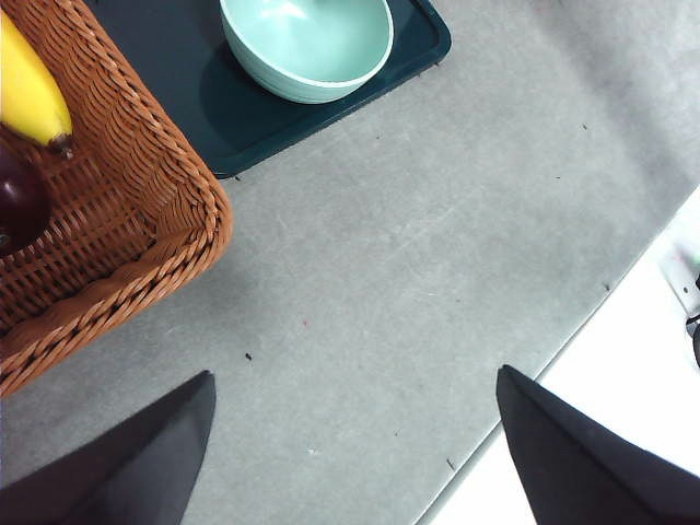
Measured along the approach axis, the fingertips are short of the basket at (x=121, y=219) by 7.3 in.
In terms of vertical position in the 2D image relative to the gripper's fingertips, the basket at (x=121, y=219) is further up.
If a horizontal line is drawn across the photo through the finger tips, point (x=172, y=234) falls above it.
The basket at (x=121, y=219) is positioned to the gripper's left.
